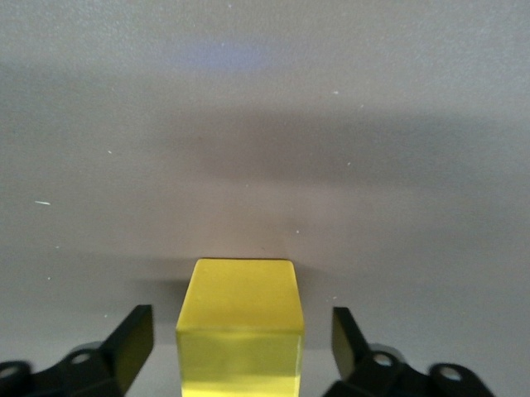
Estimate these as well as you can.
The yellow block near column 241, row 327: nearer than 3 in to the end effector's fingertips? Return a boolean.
true

